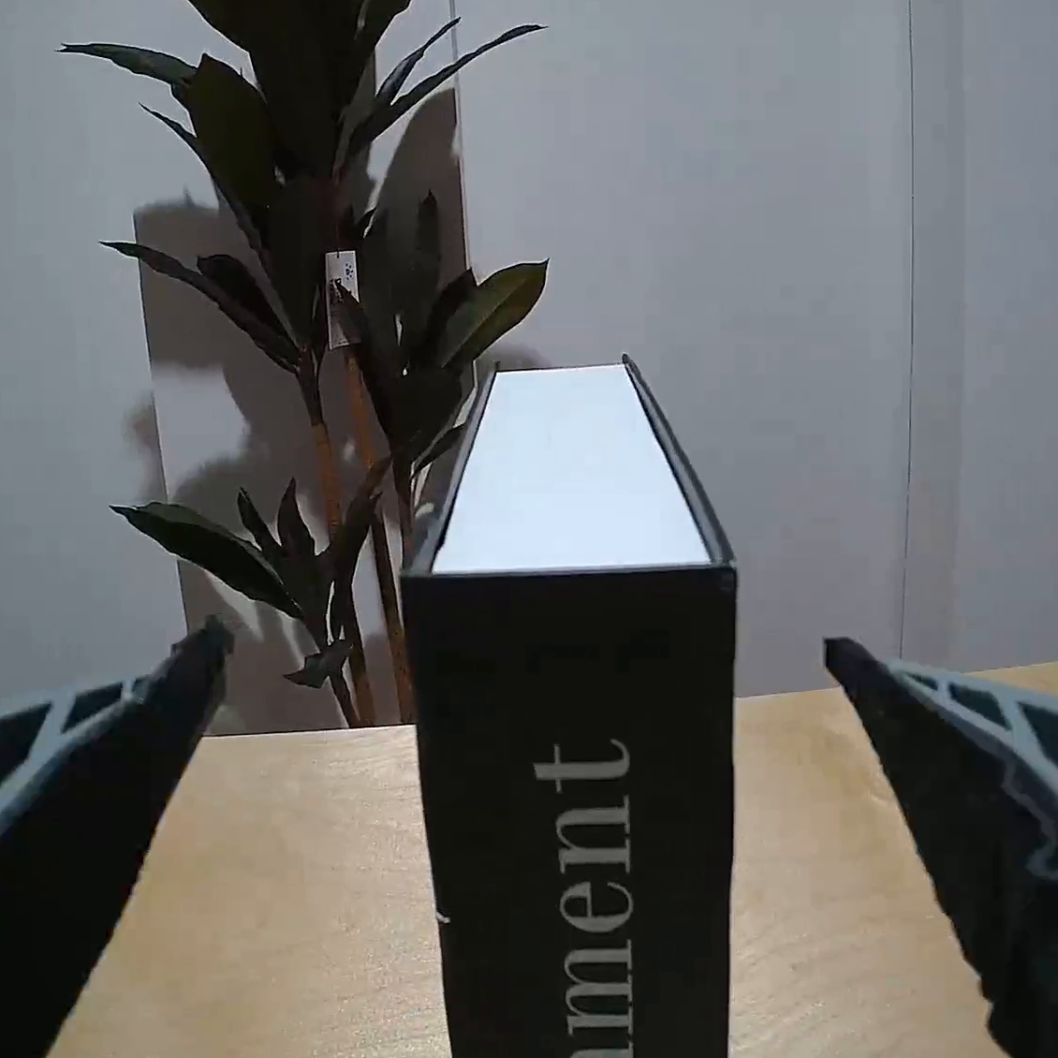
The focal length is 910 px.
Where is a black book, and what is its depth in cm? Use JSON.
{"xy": [574, 577], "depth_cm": 10.4}
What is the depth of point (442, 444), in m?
1.371
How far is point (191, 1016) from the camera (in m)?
0.346
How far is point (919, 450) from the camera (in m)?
1.632
